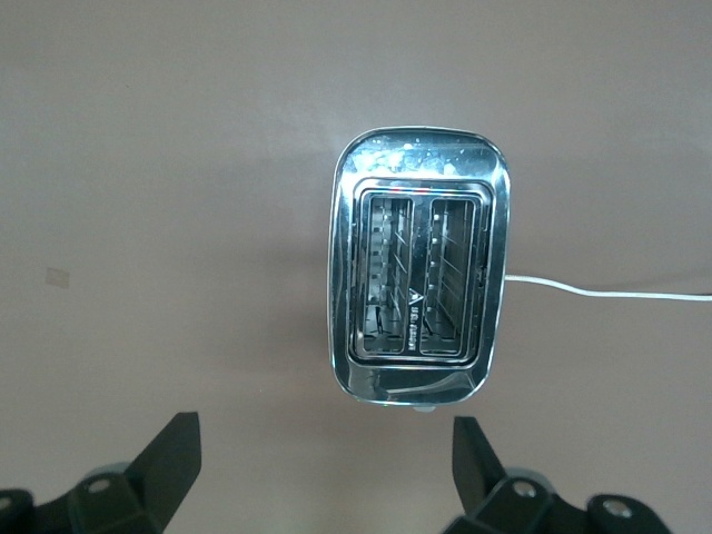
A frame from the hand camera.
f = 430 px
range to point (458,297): 40.4 centimetres
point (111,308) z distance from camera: 56.9 centimetres
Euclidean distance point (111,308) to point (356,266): 38.3 centimetres
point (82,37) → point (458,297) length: 52.8 centimetres
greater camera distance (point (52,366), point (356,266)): point (52,366)
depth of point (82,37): 50.6 centimetres
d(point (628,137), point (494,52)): 19.9 centimetres
